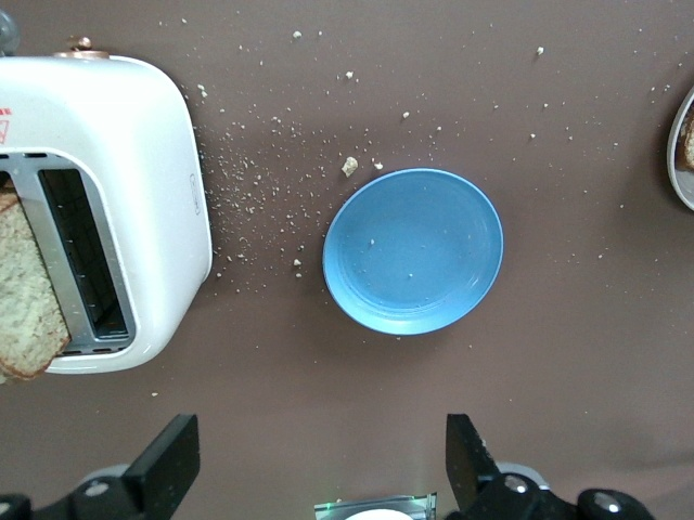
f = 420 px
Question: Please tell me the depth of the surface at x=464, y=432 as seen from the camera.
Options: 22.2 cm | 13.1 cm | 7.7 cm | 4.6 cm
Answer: 13.1 cm

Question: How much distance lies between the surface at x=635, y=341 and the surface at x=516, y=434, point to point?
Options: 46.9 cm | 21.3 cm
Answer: 21.3 cm

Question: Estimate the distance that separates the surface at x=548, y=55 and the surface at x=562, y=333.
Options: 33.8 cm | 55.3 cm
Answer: 33.8 cm

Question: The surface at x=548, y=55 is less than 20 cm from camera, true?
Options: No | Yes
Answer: No

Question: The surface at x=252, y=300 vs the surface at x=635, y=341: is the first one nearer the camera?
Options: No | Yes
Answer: Yes

